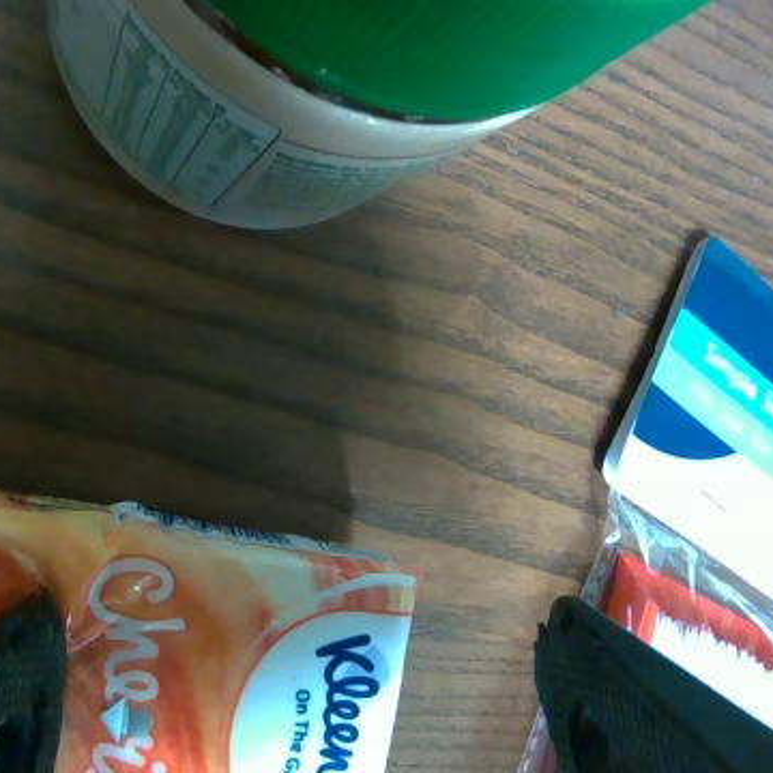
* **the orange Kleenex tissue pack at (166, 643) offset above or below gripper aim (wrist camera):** 0.2 cm down
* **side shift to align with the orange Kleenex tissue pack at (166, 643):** 1.8 cm to the left
